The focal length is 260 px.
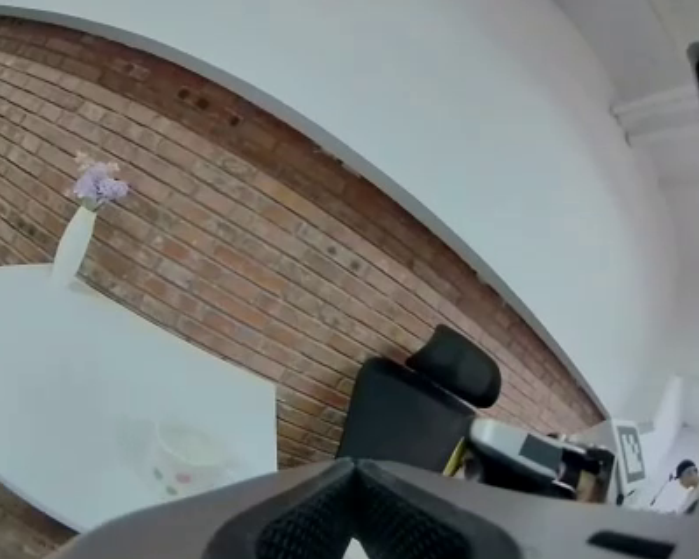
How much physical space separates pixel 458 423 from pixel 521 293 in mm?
530

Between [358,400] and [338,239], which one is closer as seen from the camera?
[358,400]

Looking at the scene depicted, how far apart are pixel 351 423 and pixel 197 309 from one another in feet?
1.88

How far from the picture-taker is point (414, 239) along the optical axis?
897 mm

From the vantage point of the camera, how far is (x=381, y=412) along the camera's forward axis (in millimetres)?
738

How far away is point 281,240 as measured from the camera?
781 mm

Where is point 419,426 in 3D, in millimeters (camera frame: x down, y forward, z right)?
(479, 764, 234)

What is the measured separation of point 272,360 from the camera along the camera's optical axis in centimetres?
78.3

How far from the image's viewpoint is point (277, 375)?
78.8cm

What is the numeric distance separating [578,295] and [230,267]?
4.680 ft

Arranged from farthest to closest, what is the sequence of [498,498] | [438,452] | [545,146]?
1. [545,146]
2. [438,452]
3. [498,498]

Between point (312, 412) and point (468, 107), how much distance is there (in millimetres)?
1149

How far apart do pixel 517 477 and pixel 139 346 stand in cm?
76.4

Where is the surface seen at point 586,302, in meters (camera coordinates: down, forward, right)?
(0.062, 1.019, 1.135)

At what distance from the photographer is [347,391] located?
855 mm

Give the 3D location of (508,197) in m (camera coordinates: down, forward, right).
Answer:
(-0.302, 0.837, 0.543)

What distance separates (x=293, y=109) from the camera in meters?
0.64

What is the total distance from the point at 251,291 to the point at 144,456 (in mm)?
535

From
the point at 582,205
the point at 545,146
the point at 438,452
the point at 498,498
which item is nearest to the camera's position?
the point at 498,498

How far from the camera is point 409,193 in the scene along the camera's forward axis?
735 mm

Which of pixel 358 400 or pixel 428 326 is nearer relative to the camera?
pixel 358 400

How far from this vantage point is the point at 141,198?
66.5cm

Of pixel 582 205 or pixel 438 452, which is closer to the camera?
pixel 438 452
